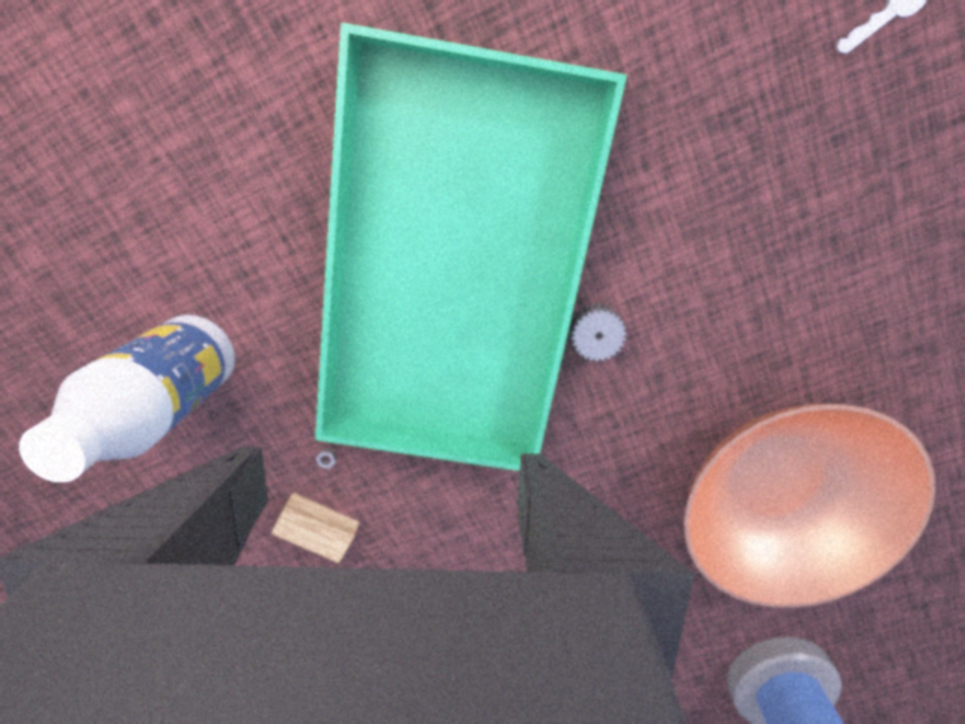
in gripper frame, up/down to the key in metres? Use signs: + is down. -> -0.145
Check whether the end effector's approach axis comes within 0.05 m of the tray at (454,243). Reply YES or NO. -> YES
What left/right and up/down correction puts the bowl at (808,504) dead ahead of the jaws in metres? Count right and down as positive. -> [+0.276, +0.176]
